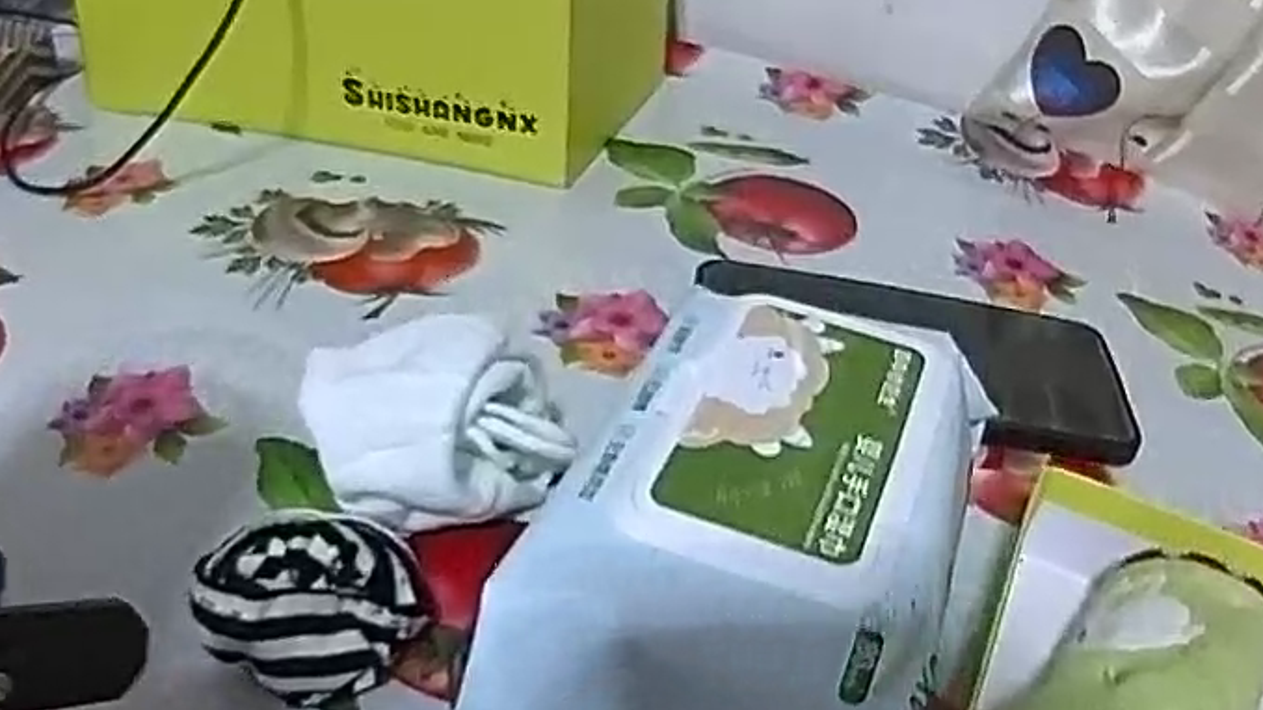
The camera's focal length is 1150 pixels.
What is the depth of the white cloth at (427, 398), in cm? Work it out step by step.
Real span ~ 6.0 cm
Edge pixels: (403, 322), (466, 522)
Span in pixels = sqrt((466 - 403)**2 + (522 - 322)**2) = 210 px
Depth = focal length * real span / span in pixels = 1150 * 6.0 / 210 = 32.9 cm
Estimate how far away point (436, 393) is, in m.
0.302
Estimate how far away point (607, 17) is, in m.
0.466
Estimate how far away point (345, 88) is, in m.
0.492
